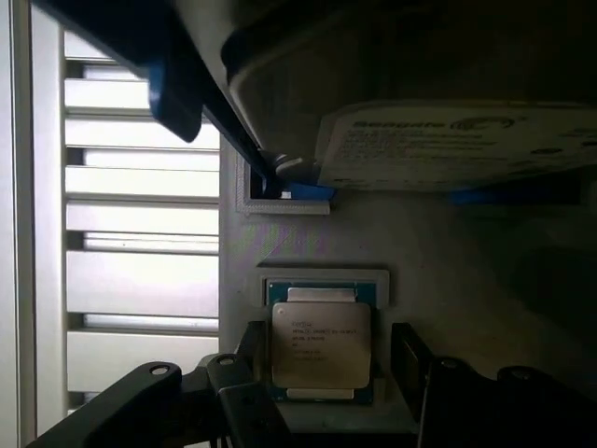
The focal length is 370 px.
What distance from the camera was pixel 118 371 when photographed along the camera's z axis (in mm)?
179

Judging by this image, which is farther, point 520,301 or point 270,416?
point 520,301

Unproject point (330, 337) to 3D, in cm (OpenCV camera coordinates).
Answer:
(1.4, 4.6, 15.5)

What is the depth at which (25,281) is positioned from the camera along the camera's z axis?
178 mm

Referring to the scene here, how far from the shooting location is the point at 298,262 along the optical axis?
6.53 inches

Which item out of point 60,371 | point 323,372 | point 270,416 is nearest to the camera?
point 270,416

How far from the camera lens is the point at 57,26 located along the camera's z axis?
0.552ft

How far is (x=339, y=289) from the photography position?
6.19 inches

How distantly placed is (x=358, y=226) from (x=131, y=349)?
12.5 cm

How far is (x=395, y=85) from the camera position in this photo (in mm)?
39

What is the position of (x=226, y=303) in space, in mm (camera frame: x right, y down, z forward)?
(-33, 35, 169)

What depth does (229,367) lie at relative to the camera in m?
0.103

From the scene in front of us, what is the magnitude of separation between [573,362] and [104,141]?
0.241 metres

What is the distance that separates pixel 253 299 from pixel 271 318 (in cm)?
1.2

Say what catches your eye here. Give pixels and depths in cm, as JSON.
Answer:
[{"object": "cpu", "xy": [318, 343], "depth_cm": 15.5}]

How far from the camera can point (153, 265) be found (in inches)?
6.93

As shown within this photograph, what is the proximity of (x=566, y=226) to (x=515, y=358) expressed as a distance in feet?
0.211
